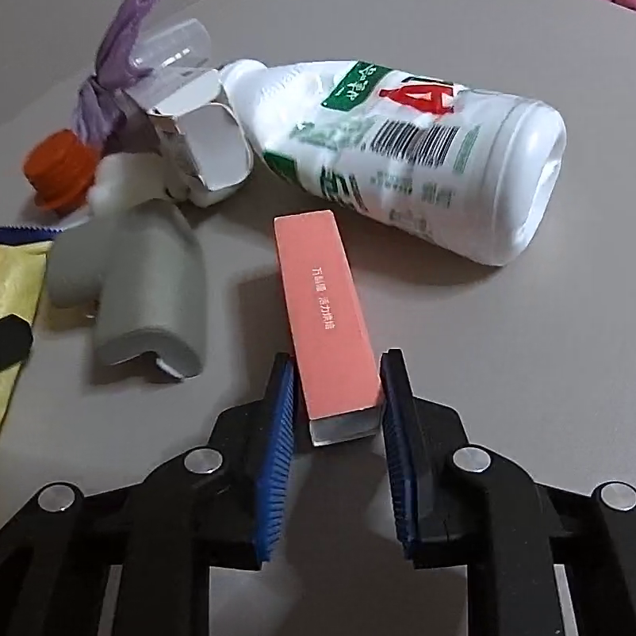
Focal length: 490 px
**Question:** To grasp the salmon-pink box, what opening width is needed? I need it in centimeters. Answer 'None' if you can't see it.
**Answer:** 1.9 centimeters

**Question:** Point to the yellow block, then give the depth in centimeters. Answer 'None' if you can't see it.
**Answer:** None

**Question:** How much distance separates the camera from the white bottle at x=418, y=159? I need it in centimeters. Answer 'None' if you can't see it.
**Answer:** 13.6 centimeters

